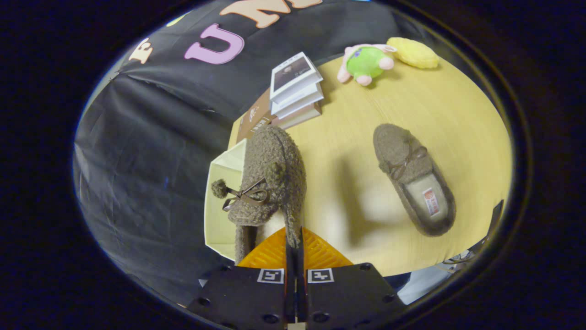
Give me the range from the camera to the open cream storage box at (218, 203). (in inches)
~15.2 inches
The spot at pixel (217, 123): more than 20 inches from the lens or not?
yes
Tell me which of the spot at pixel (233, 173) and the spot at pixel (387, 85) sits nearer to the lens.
the spot at pixel (387, 85)
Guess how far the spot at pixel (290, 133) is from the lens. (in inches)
~18.5 inches
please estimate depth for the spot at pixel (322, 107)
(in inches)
~16.6 inches
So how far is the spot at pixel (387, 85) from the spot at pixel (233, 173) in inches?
~22.2 inches
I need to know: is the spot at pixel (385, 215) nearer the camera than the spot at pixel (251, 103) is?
yes
